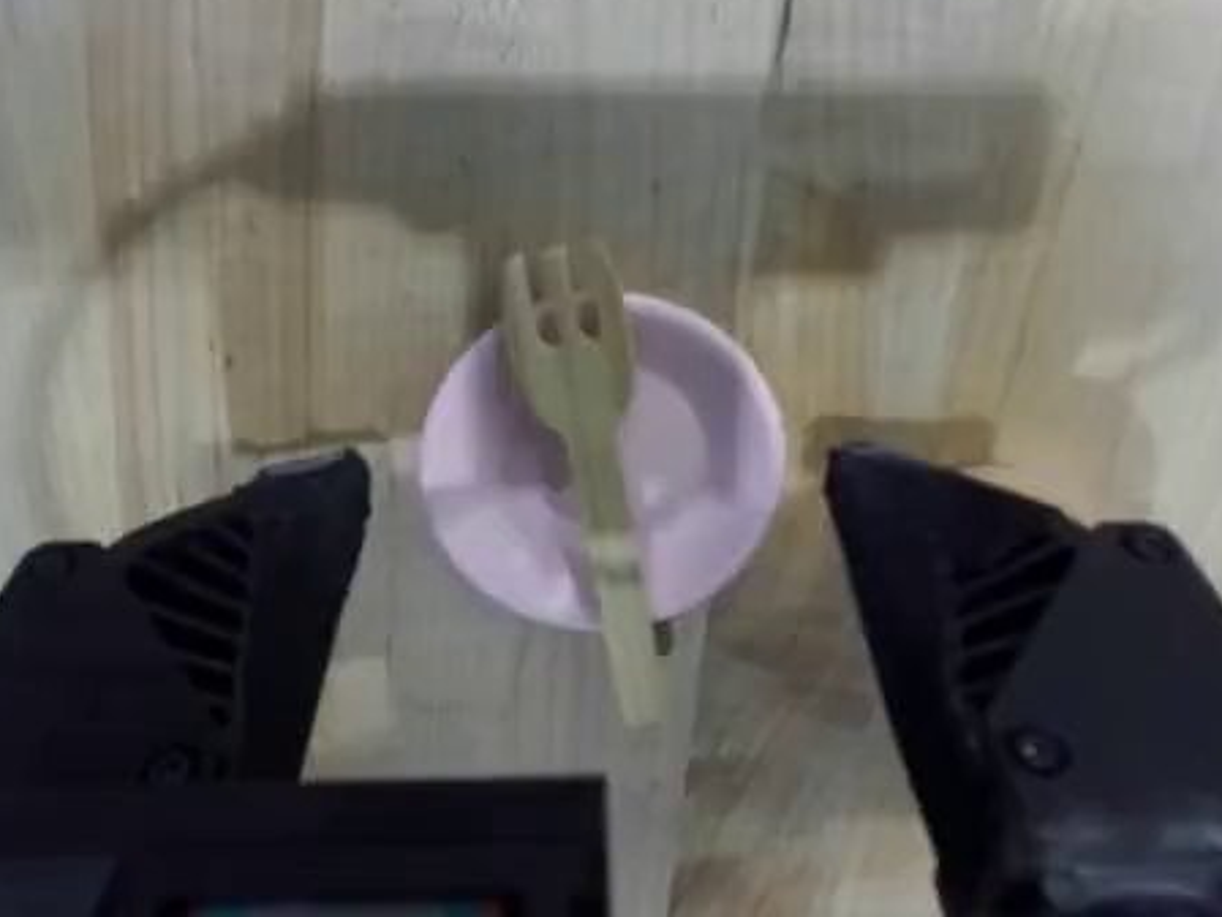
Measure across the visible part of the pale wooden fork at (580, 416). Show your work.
Real size ≈ 11.0 cm
Opposite edges: (551, 248), (636, 725)
Size in the image = √((636 - 551)² + (725 - 248)²) = 485 px
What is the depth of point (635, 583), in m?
0.223
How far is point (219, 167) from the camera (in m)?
0.203
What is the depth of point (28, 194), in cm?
20.3
